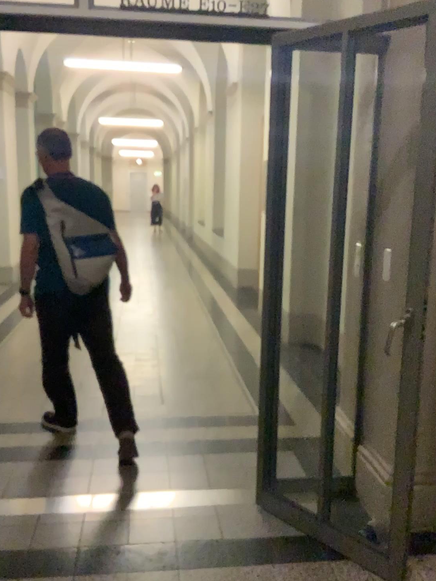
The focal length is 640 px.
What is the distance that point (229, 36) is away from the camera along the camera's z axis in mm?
2747

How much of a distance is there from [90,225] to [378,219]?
5.04ft

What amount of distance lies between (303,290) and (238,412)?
961 millimetres

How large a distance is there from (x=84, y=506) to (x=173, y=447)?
0.80 m

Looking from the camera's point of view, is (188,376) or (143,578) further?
(188,376)

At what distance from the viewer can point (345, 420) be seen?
2.82 meters

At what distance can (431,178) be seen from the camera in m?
2.21

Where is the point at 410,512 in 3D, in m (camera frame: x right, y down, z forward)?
(0.85, 0.98, 2.78)

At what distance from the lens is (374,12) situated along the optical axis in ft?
7.47

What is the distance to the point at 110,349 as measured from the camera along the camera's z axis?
357 centimetres

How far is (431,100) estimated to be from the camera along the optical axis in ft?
7.06

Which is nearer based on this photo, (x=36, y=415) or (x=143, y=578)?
(x=143, y=578)

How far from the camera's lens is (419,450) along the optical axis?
9.06 ft

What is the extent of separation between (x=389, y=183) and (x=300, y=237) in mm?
1759

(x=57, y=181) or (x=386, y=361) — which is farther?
(x=57, y=181)

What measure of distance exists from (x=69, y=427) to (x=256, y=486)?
49.4 inches

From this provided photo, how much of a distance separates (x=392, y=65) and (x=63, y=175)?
1.80 metres

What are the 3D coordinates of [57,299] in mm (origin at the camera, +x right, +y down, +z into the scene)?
(-868, 50, 3478)

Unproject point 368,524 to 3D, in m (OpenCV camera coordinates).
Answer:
(0.64, 0.99, 2.68)

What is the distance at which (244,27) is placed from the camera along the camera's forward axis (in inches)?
108

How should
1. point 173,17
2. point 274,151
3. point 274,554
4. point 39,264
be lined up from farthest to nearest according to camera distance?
point 39,264 > point 274,151 > point 173,17 > point 274,554

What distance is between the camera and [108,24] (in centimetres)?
273

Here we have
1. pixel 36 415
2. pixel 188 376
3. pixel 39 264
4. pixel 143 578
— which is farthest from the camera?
pixel 188 376
